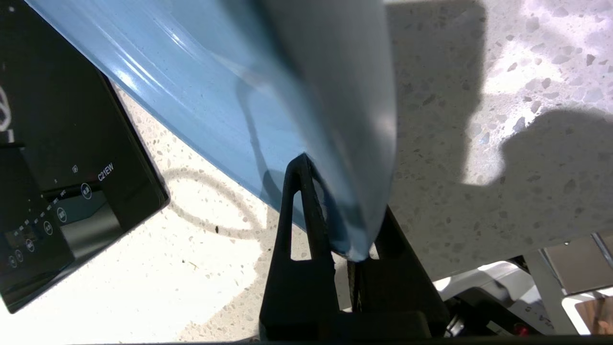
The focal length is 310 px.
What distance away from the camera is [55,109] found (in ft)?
0.747
